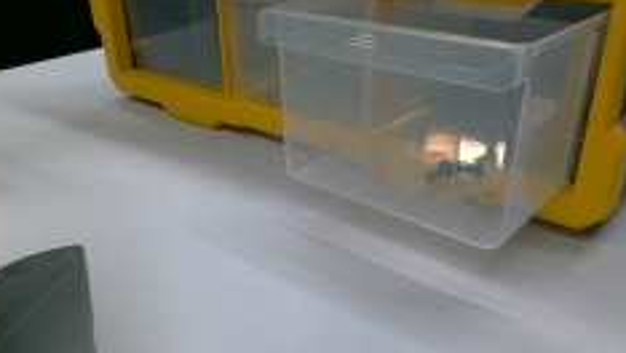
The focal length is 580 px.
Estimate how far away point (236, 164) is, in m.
0.36
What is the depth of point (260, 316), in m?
0.23
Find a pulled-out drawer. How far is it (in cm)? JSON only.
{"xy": [434, 108], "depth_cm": 22.0}
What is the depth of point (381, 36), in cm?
20.8
